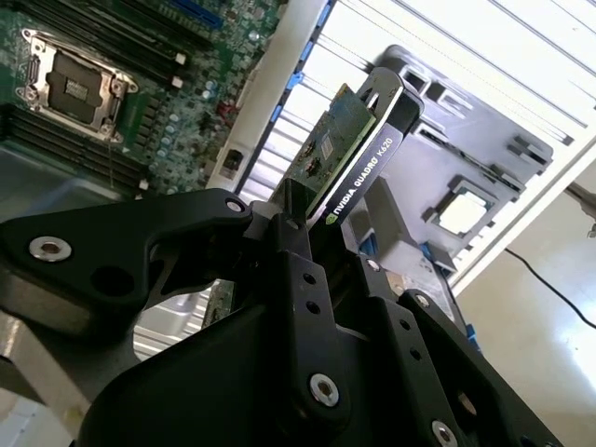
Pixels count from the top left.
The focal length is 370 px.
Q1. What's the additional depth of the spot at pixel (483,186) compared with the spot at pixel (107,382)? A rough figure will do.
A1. around 35 centimetres

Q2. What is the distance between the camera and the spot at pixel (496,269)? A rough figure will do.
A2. around 155 centimetres

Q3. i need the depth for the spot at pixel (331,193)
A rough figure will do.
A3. around 13 centimetres

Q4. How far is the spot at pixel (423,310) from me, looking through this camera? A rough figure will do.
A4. around 11 centimetres

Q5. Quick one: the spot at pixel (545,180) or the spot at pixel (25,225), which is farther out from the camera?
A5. the spot at pixel (545,180)

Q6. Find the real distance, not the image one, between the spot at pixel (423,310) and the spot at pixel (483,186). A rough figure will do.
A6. around 36 centimetres

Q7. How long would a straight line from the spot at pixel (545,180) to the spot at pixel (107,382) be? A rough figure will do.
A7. around 48 centimetres

